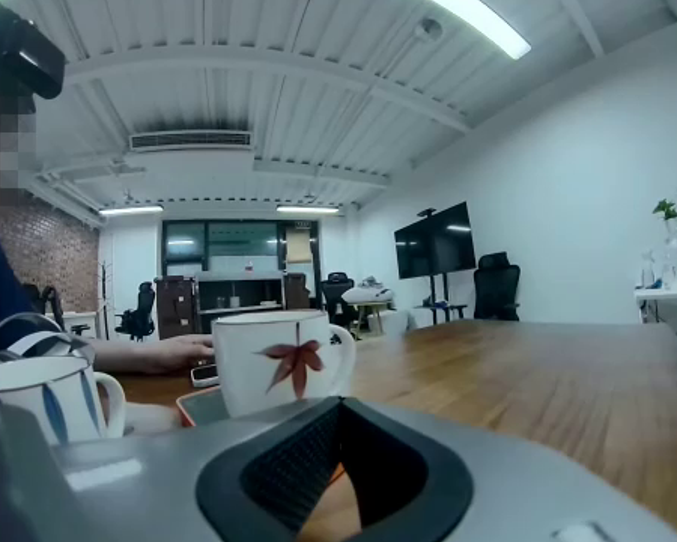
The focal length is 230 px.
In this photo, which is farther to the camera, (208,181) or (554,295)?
(208,181)

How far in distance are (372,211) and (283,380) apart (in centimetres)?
481.3

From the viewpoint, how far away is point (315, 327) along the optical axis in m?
0.129

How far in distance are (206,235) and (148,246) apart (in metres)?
1.260

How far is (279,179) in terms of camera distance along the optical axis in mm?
4011

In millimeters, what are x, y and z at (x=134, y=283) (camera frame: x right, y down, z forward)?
(-4130, 196, 3704)

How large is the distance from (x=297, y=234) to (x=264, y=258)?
2.957ft

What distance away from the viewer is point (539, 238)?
1768 millimetres

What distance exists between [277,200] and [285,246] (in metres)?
1.036

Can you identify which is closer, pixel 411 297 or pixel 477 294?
pixel 477 294

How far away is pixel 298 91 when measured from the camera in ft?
6.882

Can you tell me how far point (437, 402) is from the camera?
0.209 metres

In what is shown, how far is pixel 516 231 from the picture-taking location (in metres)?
1.990

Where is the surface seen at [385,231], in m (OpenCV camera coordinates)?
(0.890, -0.758, 4.205)

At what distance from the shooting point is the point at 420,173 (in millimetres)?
3358

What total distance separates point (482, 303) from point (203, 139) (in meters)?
3.582

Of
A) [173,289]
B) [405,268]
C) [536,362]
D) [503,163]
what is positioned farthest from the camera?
[405,268]

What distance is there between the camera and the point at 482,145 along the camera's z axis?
2.306 metres

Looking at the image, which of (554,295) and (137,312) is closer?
(554,295)

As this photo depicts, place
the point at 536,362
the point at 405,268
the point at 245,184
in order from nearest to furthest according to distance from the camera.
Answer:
the point at 536,362 < the point at 405,268 < the point at 245,184

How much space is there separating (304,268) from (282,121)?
3.017 meters

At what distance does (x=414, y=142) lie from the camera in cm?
306.0

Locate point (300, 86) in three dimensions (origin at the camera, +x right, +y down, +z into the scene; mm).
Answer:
(-405, -1944, 2032)
